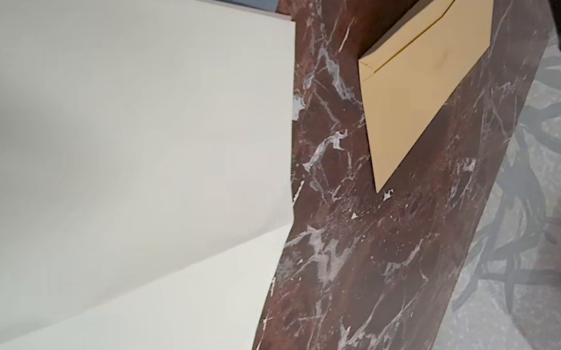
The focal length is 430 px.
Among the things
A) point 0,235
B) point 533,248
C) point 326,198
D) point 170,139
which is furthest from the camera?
point 533,248

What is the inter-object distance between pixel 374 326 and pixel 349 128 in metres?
0.239

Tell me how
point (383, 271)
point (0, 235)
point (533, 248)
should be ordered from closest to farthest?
point (0, 235) → point (383, 271) → point (533, 248)

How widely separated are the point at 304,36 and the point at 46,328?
0.510 ft

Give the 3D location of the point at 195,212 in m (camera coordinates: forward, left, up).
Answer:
(0.198, 0.035, -0.016)

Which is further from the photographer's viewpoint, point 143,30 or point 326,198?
point 326,198

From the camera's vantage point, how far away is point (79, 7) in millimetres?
140

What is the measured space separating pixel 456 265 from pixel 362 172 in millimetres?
421

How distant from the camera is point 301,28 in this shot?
21.5 centimetres

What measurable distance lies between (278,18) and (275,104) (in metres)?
0.036

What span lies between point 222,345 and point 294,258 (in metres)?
0.064

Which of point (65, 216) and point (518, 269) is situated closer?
point (65, 216)

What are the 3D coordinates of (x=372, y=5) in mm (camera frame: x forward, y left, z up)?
(253, -56, 93)

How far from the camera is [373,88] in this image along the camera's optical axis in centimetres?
28.0

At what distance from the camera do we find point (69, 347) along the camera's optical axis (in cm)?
17.2

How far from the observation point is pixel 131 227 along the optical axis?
6.94 inches

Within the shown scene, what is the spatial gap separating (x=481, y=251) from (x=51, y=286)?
74.2cm

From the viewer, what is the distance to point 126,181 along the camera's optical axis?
0.169 metres

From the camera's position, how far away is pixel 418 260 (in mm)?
475

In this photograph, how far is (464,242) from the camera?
2.074 feet

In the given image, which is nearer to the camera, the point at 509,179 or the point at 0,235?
the point at 0,235

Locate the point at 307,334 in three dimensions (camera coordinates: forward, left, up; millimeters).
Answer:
(321, -22, -114)

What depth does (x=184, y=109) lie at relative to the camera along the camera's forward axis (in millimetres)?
177
